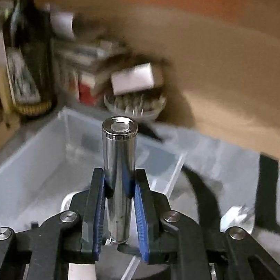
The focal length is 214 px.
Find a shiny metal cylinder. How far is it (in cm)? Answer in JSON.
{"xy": [118, 167], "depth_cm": 10.2}
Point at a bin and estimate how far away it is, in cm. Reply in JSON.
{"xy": [39, 167], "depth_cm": 25.1}
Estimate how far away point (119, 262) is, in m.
0.191
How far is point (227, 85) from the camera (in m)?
0.331
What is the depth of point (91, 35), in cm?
36.2
